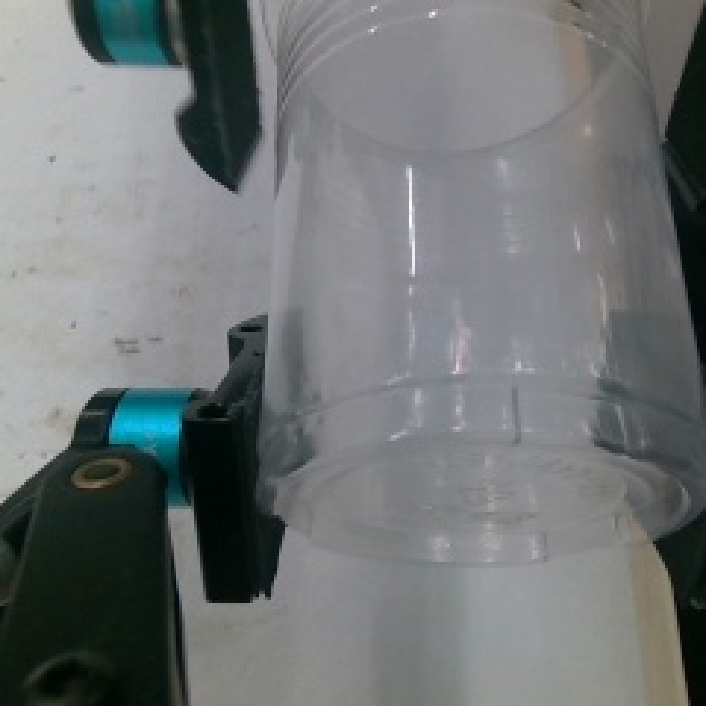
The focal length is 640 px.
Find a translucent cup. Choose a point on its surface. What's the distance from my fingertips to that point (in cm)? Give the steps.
Where the fingertips would meet: pixel (451, 394), depth ≈ 11.4 cm
Translucent cup: pixel (486, 433), depth ≈ 7.0 cm
Forward = object depth - fingertip depth = 7.0 - 11.4 = -4.4 cm
Right of the fingertips ≈ 0.0 cm
Down from the fingertips ≈ 0.1 cm
Total distance = √(forward² + right² + down²) = √((-4.4)² + 0.0² + 0.1²) = 4.4 cm
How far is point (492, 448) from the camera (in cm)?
7.0
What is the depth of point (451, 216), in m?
0.08
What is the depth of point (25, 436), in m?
0.21
